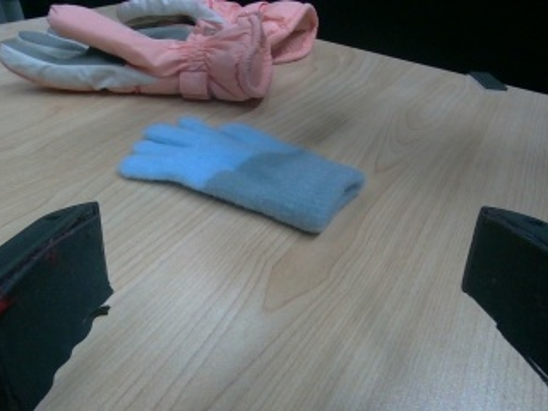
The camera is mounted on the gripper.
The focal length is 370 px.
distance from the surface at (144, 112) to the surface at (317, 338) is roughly 213mm
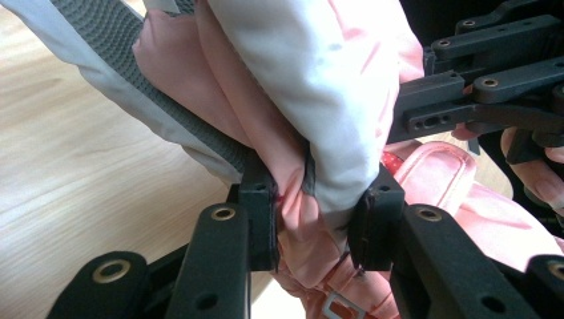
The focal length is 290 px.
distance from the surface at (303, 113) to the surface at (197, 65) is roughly 35mm
